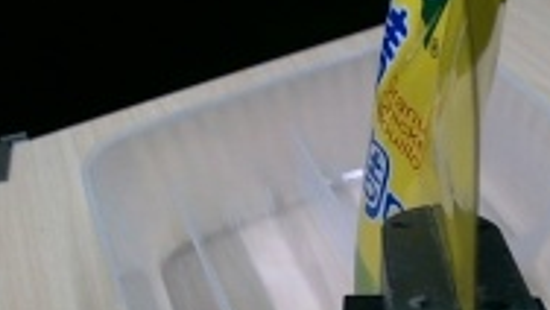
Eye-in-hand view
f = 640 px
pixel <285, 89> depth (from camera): 38.5 cm
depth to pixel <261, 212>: 42.5 cm
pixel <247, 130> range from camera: 39.1 cm
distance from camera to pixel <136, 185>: 37.9 cm
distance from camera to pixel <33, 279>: 41.9 cm
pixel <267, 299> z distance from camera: 37.7 cm
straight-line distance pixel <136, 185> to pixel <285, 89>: 10.3 cm
